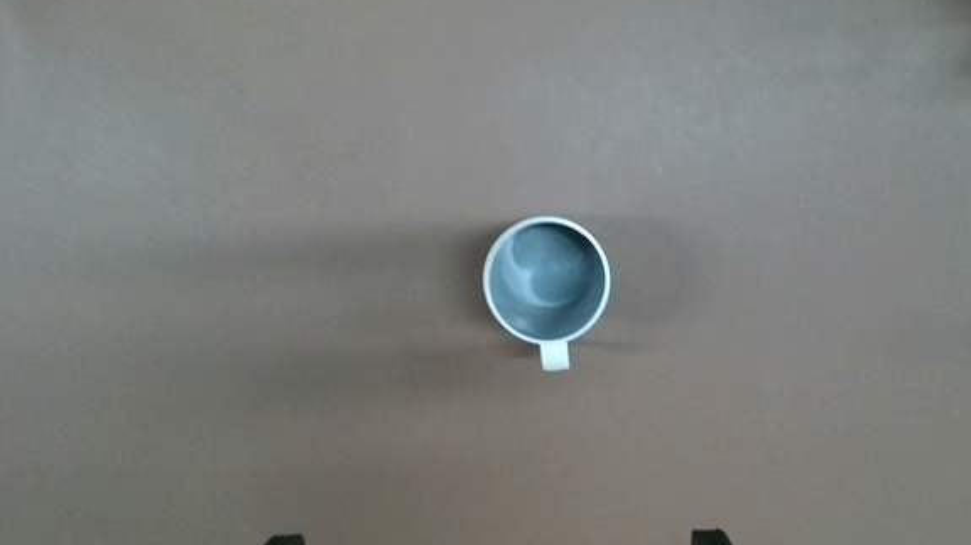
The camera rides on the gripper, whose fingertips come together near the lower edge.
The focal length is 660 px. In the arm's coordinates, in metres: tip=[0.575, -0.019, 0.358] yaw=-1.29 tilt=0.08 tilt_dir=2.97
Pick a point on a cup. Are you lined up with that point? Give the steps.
Cup: at (546, 267)
Spot straight below the gripper: (542, 294)
Gap right in the picture ≈ 0.003 m
Gap up in the picture ≈ 0.021 m
Picture right, in the arm's axes = (cos(yaw), sin(yaw)) = (cos(-1.29), sin(-1.29)) = (0.277, -0.961)
Picture up, in the arm's axes = (-sin(yaw), cos(yaw)) = (0.961, 0.277)
Move = gap right * picture right + gap up * picture up = 0.003 * (0.277, -0.961) + 0.021 * (0.961, 0.277) = (0.021, 0.003) m
New position = tip + move = (0.575, -0.019) + (0.021, 0.003) = (0.596, -0.016) m
Distance to move = sqrt(0.021^2 + 0.003^2) = 0.021 m
Lined up (within 0.02 m)? 0.021 >= 0.02, so no
